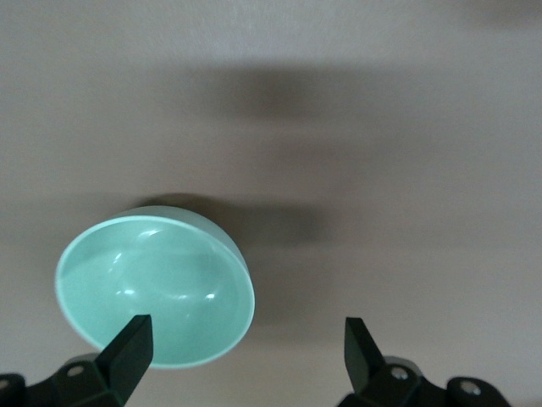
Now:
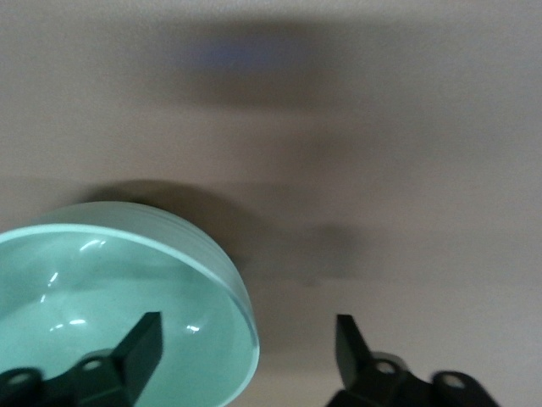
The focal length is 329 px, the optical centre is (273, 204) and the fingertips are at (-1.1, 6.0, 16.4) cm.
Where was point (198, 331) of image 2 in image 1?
[213, 300]
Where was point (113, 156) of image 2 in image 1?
[158, 176]
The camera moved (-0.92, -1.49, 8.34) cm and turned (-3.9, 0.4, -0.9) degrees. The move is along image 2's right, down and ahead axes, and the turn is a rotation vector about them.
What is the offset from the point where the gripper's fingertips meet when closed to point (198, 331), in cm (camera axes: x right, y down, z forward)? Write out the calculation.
Same point in image 1: (213, 300)
Lens distortion: small
With the camera's turn undone = (213, 300) rotated by (3.9, -0.4, 0.9) degrees = (210, 275)
Shift in y = 275 - 331 = -56 px
Pixels from centre = 275 - 204 = 71 px
Depth = (focal length × move down - pixels from centre × move ahead) / shift = (329 × (-1.49) - 71 × 8.34) / (-56) = (-490.21 - 592.14) / (-56) = -1082.35 / (-56) = 19.3 cm
Right of the camera = (x - centre x) × depth / focal length = (198 - 273) × 19.3 / 329 = -4.4 cm
Down from the camera = (y - centre y) × depth / focal length = (331 - 204) × 19.3 / 329 = 7.5 cm
Offset = (right, down, depth) - fingertips = (-4.4, 7.5, 19.3) - (-1.1, 6.0, 16.4) = (-3.3, 1.5, 2.9) cm
Between the fingers? no
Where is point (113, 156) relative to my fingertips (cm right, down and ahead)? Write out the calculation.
Same point in image 1: (158, 176)
Lens distortion: small
With the camera's turn undone = (158, 176) rotated by (3.9, -0.4, 0.9) degrees = (155, 151)
Shift in x = 155 - 113 = 42 px
Pixels from centre = 155 - 273 = -118 px
Depth = (focal length × move right - pixels from centre × move ahead) / shift = (329 × (-0.92) - (-118) × 8.34) / 42 = (-302.68 - (-984.12)) / 42 = 681.44 / 42 = 16.2 cm
Right of the camera = (x - centre x) × depth / focal length = (113 - 273) × 16.2 / 329 = -7.9 cm
Down from the camera = (y - centre y) × depth / focal length = (156 - 204) × 16.2 / 329 = -2.4 cm
Offset = (right, down, depth) - fingertips = (-7.9, -2.4, 16.2) - (-1.1, 6.0, 16.4) = (-6.8, -8.4, -0.2) cm
Between the fingers? no
